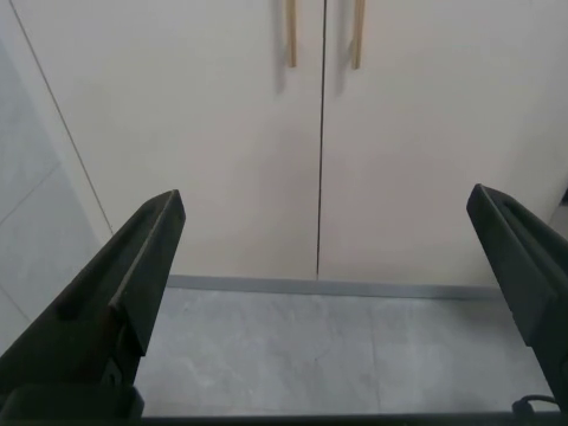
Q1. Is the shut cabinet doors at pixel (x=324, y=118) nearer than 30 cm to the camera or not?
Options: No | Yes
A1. No

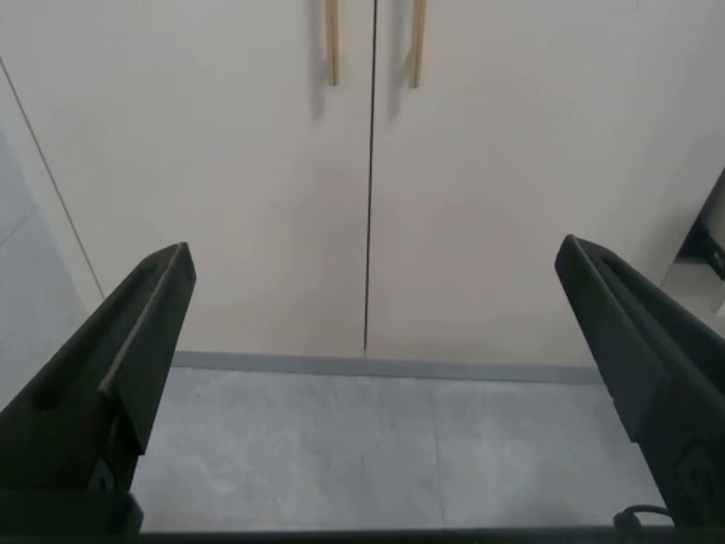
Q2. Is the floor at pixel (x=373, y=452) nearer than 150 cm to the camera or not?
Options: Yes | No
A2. Yes

